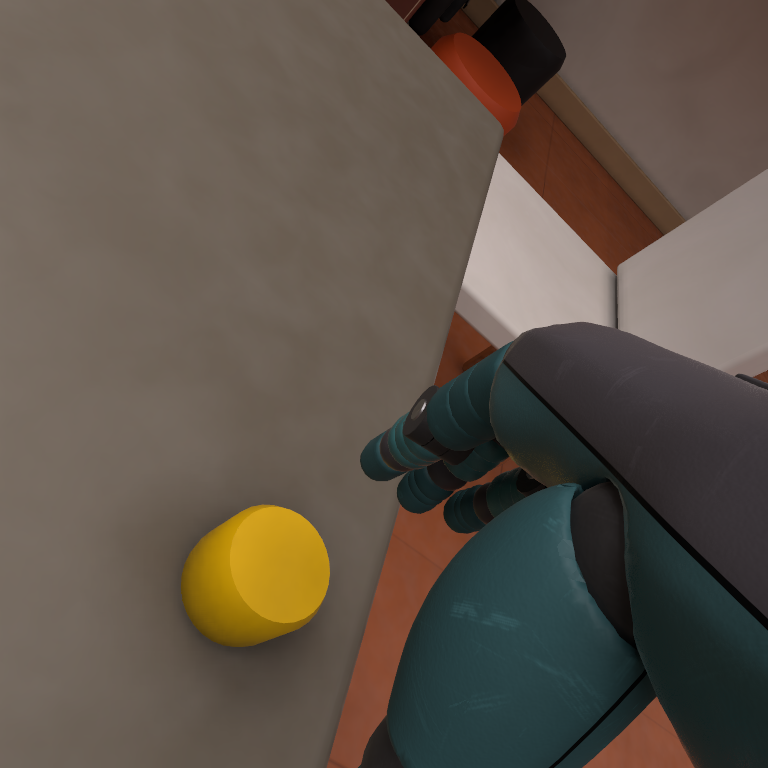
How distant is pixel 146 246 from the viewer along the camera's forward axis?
35.0 cm

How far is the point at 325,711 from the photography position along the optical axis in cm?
29.6

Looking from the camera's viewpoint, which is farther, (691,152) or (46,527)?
(691,152)

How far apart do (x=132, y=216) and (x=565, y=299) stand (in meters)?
1.088

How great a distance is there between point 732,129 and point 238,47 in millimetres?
3593

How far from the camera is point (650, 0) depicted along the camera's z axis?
3063 mm

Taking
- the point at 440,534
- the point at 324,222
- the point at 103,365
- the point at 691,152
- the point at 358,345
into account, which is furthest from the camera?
the point at 691,152

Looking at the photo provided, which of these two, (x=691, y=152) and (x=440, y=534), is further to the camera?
(x=691, y=152)

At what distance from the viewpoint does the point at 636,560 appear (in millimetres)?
70

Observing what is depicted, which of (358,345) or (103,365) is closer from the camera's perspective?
(103,365)

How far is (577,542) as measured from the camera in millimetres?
80

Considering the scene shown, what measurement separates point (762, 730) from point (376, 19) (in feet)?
2.462

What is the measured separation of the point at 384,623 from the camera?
4.149 ft

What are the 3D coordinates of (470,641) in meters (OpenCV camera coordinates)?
(0.011, 0.032, 0.082)

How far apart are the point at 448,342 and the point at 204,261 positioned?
1.505 m

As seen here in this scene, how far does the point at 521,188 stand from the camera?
56.26 inches

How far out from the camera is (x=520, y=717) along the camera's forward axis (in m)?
0.079

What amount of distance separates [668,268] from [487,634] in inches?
57.13

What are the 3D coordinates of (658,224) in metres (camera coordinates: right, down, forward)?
(1.588, -0.923, 3.762)

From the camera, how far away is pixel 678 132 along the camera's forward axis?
342.2 cm

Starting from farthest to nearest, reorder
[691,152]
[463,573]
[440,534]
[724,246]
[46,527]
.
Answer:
[691,152], [440,534], [724,246], [46,527], [463,573]

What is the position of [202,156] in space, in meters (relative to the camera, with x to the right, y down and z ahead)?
(-0.115, -0.144, 0.411)

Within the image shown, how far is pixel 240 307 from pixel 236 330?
1.7cm
